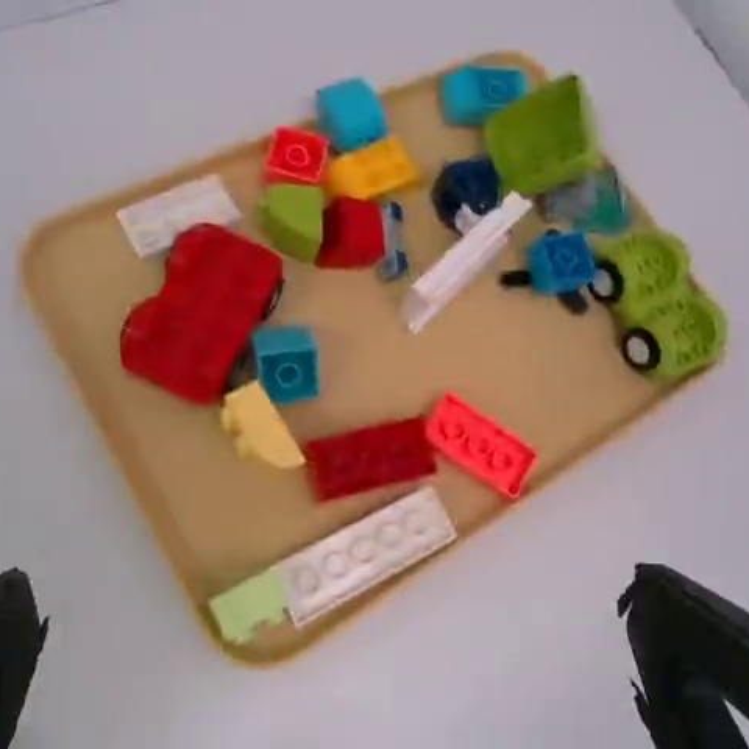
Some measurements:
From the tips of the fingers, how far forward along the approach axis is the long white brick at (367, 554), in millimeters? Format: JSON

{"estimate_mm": 172}

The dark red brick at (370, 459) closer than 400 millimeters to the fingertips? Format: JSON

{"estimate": true}

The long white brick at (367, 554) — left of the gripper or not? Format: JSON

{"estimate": false}

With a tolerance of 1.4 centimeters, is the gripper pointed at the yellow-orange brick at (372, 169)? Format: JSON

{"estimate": false}

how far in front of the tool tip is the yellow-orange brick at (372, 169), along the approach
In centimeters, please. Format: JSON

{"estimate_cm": 32.0}

